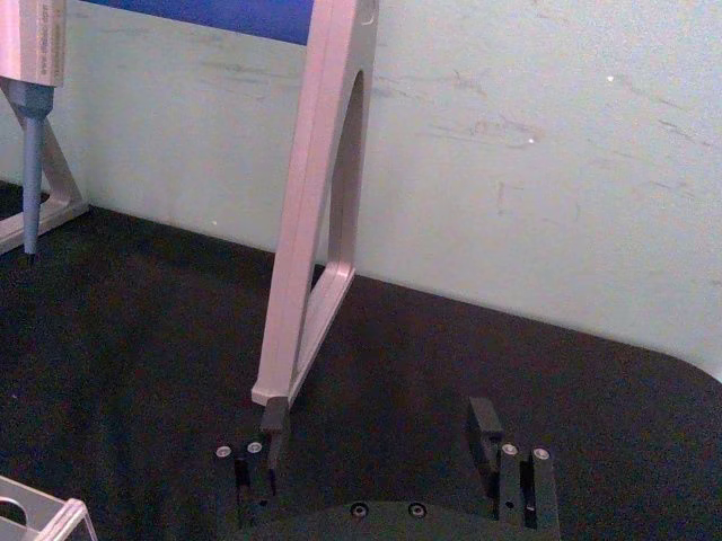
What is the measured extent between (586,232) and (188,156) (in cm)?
35.3

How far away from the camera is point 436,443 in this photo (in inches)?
10.93

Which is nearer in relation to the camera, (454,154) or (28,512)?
(28,512)

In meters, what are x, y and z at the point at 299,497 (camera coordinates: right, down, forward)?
(-0.032, 0.121, 0.236)

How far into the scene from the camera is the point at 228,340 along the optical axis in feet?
1.064

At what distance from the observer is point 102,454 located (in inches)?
9.44

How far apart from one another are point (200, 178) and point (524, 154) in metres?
0.287

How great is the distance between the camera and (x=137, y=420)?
260 millimetres

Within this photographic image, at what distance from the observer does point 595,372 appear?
1.163ft

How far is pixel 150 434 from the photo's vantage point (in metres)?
0.254

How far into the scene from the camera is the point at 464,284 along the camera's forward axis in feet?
1.334

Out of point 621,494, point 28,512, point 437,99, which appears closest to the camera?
point 28,512

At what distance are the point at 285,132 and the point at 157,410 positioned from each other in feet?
0.781

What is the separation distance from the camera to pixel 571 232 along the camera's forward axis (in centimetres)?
36.2

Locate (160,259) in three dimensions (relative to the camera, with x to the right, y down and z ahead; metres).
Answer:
(-0.176, -0.010, 0.394)

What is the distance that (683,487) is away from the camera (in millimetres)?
278

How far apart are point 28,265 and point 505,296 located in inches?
16.07

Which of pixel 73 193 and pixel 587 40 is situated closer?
pixel 587 40

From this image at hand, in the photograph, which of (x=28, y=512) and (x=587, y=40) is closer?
(x=28, y=512)

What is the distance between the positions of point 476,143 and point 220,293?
0.238 meters

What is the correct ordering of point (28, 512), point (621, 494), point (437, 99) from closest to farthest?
point (28, 512) < point (621, 494) < point (437, 99)

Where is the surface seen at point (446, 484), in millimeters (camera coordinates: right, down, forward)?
(51, 123, 255)

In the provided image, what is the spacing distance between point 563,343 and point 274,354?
0.828 feet
